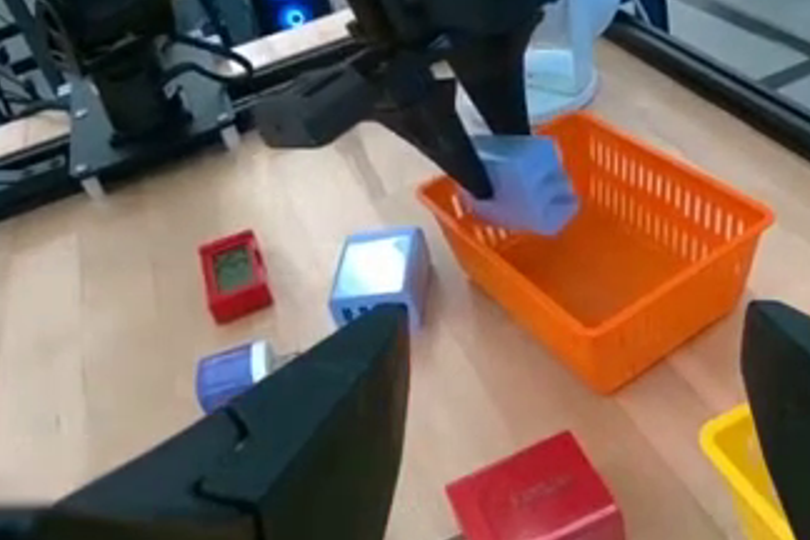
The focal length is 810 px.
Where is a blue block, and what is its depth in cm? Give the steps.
Location: (531, 206)
Edge pixels: (521, 228), (529, 139)
Size in pixels = √((529 - 521)² + (228 - 139)²) = 89 px
Physical size ≈ 4.6 cm
Distance from the camera = focal length · physical size / size in pixels = 810 · 4.6 / 89 = 41.9 cm
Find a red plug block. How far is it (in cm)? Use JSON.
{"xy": [538, 513], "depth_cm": 30.0}
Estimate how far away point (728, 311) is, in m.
0.402
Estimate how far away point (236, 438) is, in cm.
6.8
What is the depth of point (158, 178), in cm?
61.6
